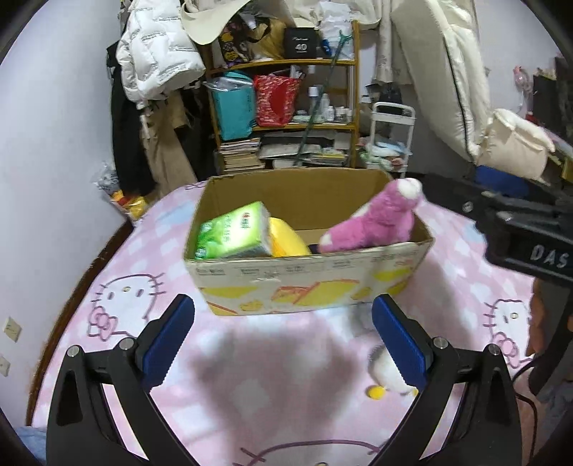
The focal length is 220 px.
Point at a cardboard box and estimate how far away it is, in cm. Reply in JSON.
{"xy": [313, 199], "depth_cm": 31.3}
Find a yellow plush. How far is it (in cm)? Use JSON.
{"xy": [287, 243], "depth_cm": 22.9}
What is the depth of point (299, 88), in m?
0.872
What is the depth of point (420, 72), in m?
0.648
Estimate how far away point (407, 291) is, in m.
0.263
